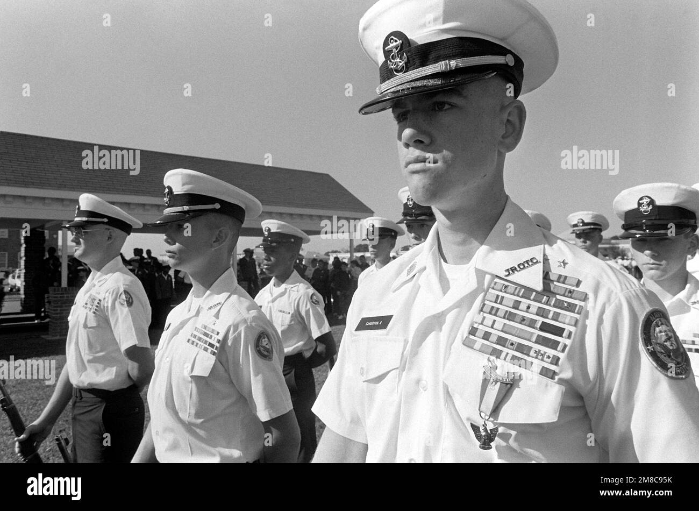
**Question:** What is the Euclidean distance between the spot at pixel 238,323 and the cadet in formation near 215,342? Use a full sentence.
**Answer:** The segment joining the spot at pixel 238,323 and the cadet in formation near 215,342 has a length of 0.3 ft.

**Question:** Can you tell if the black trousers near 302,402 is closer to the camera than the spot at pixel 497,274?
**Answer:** No

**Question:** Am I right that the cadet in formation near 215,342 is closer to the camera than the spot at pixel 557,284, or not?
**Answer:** No

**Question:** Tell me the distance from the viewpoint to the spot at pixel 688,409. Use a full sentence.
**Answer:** From the viewpoint of this photo, the spot at pixel 688,409 is 3.9 ft away.

